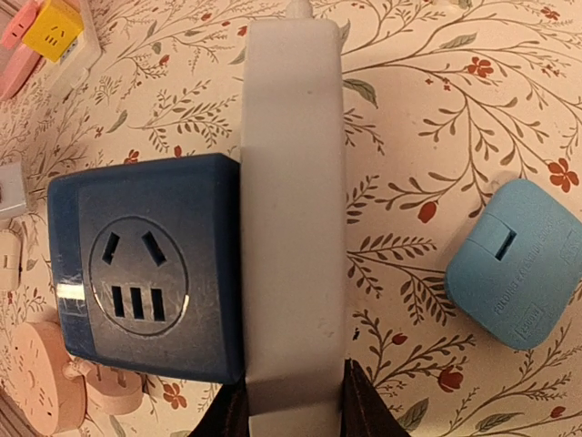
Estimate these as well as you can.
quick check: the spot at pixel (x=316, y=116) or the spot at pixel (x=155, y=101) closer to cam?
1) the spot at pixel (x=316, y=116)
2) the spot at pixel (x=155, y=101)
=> 1) the spot at pixel (x=316, y=116)
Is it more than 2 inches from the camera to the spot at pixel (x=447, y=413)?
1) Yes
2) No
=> 1) Yes
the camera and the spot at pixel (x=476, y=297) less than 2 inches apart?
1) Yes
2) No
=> 2) No
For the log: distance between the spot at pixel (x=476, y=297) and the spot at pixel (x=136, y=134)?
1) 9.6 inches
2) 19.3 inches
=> 1) 9.6 inches
